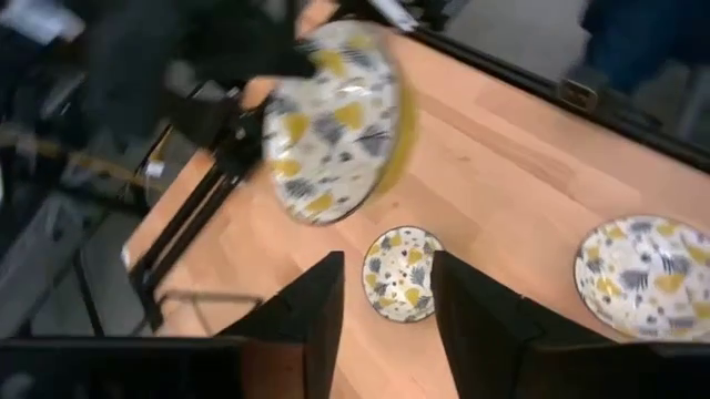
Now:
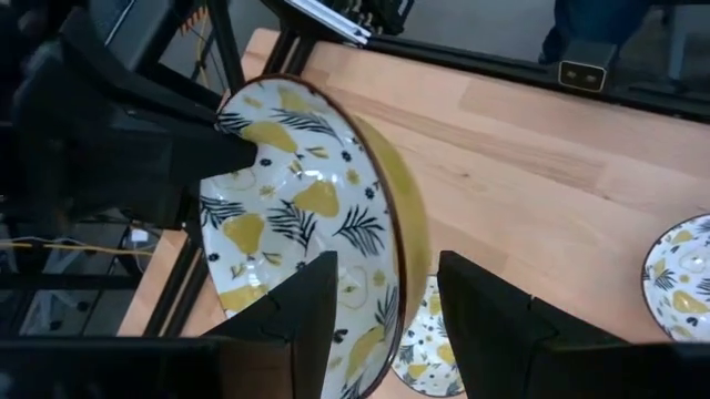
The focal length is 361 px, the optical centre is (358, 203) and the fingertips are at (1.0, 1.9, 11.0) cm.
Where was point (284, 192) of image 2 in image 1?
[328, 105]
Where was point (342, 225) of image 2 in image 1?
[361, 136]
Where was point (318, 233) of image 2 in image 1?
[345, 139]
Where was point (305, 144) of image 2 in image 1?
[352, 73]
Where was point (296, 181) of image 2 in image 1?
[338, 99]
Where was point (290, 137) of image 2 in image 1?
[343, 66]
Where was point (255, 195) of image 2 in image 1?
[309, 103]
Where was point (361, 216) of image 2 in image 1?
[375, 130]
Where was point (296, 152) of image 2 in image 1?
[344, 78]
